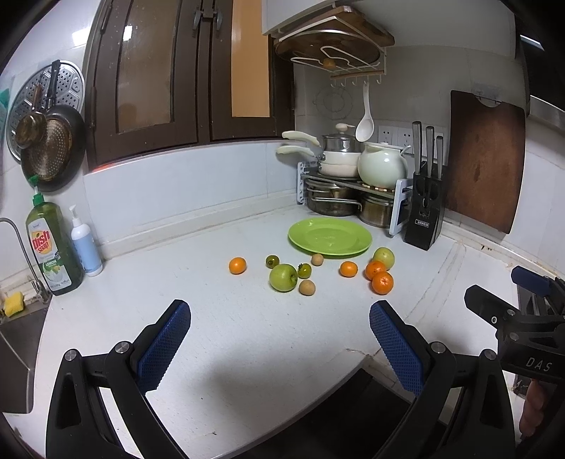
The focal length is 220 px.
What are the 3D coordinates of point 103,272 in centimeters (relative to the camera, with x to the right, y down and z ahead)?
(-46.2, 8.5, 42.6)

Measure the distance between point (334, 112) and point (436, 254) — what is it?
613 mm

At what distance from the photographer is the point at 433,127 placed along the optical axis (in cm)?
35.8

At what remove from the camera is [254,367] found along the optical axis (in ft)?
0.80

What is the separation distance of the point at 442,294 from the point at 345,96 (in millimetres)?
721

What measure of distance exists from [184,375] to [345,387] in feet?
0.70

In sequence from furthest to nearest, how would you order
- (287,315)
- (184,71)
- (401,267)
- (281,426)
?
(184,71) → (401,267) → (287,315) → (281,426)

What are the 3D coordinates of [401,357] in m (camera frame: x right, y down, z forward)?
(0.049, 0.048, 0.069)

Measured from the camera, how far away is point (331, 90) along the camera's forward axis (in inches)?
26.28

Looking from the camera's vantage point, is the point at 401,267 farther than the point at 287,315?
Yes

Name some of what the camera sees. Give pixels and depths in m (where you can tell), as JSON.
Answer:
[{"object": "white pump bottle", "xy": [84, 243]}, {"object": "white tabletop", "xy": [229, 328], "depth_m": 0.306}]

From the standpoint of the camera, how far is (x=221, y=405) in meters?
0.19

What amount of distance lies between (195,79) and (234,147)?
0.28 metres

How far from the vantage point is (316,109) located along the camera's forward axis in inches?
28.47

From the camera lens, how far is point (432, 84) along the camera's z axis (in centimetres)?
43.7

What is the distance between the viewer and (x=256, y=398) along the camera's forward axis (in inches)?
8.05

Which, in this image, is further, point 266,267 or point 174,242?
point 174,242

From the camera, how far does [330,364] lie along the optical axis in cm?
24.5
